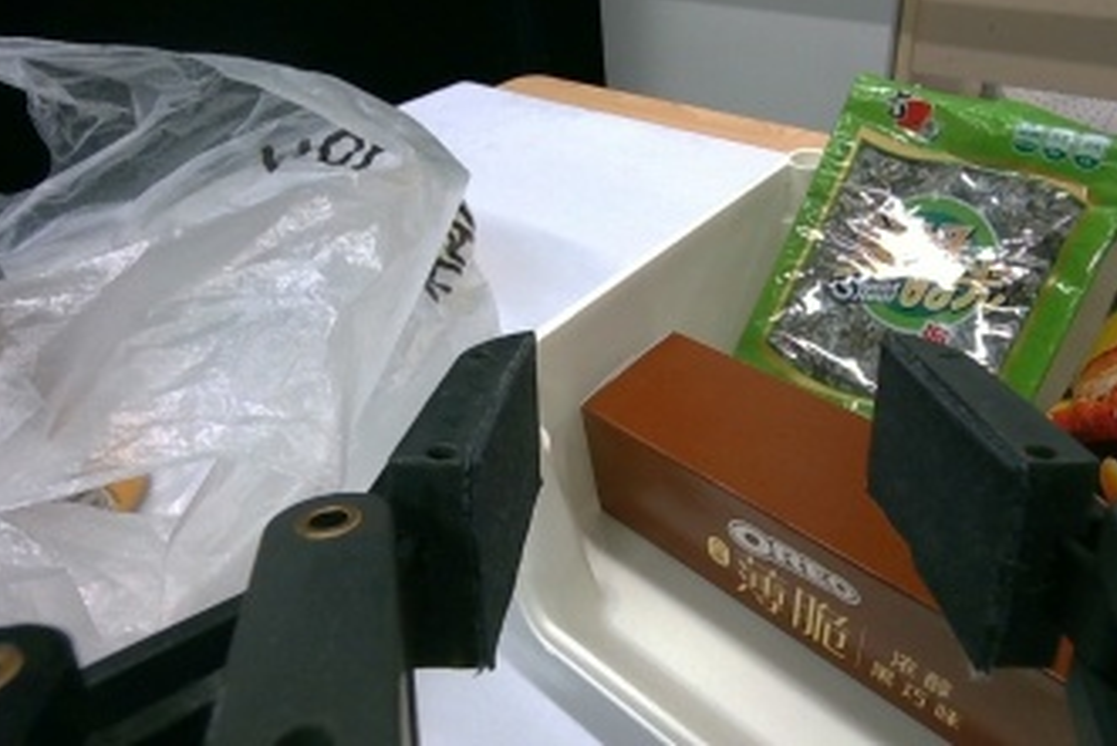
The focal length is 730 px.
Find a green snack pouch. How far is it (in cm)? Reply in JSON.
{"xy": [973, 197], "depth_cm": 25.0}
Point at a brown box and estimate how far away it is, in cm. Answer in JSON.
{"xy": [730, 454], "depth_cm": 20.9}
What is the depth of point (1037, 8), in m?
1.233
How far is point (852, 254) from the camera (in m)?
0.269
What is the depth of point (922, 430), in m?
0.090
